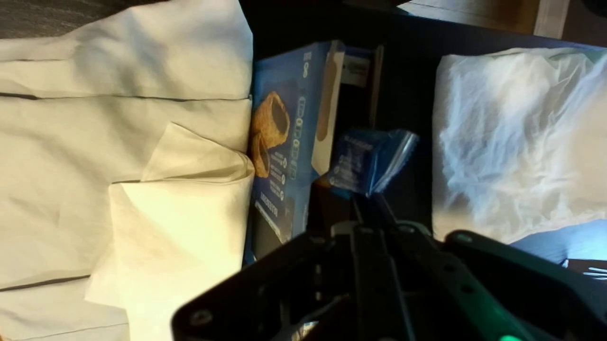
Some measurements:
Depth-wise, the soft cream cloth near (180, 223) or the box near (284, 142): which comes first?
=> The box.
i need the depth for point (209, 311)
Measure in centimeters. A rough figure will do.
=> 9 cm.
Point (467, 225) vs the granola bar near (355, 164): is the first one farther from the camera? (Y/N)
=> Y.
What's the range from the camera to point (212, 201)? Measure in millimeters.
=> 298 mm.
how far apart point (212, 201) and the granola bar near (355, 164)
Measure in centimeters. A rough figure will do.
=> 18 cm.
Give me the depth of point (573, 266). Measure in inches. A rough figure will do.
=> 23 in.
